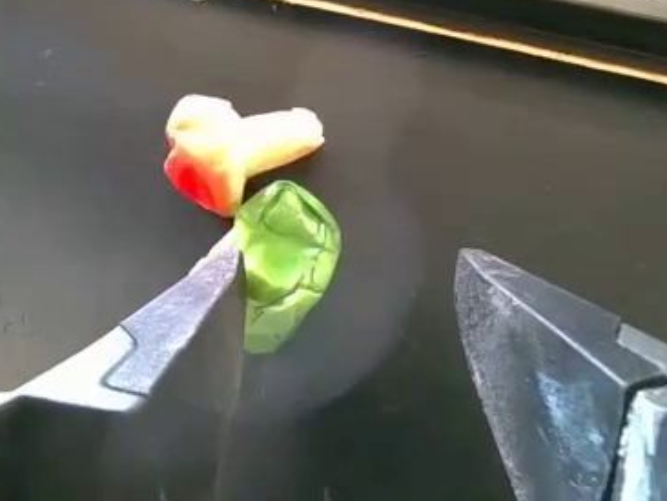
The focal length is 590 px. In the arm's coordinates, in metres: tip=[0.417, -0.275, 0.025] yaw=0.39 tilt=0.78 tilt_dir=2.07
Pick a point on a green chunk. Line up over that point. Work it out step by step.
Green chunk: pixel (290, 250)
Where the gripper would land: (366, 306)
Error right in the picture ≈ -0.016 m
Error up in the picture ≈ 0.009 m
Picture right, in the arm's axes = (cos(yaw), sin(yaw)) = (cos(0.39), sin(0.39)) = (0.925, 0.380)
Picture up, in the arm's axes = (-sin(yaw), cos(yaw)) = (-0.380, 0.925)
Move = error right · picture right + error up · picture up = -0.016 · (0.925, 0.380) + 0.009 · (-0.380, 0.925) = (-0.018, 0.002) m
Goal = tip + move = (0.417, -0.275) + (-0.018, 0.002) = (0.399, -0.273) m
Distance to move = √((-0.018)² + 0.002²) = 0.018 m
Already lined up (within 0.02 m)? 0.018 < 0.02, so yes
